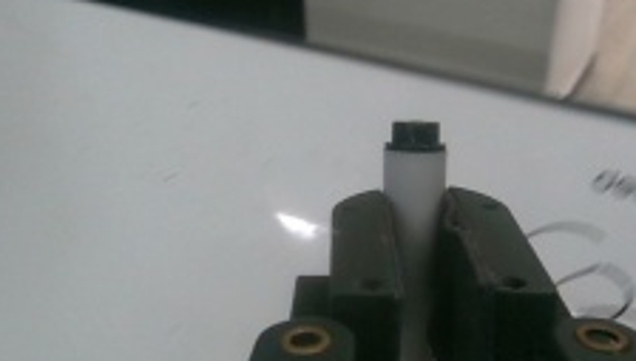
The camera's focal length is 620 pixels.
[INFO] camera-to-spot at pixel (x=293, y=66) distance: 24.0cm
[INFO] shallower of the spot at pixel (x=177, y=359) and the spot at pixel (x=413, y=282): the spot at pixel (x=413, y=282)
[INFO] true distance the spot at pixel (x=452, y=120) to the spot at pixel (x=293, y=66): 6.8cm
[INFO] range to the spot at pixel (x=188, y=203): 23.8cm
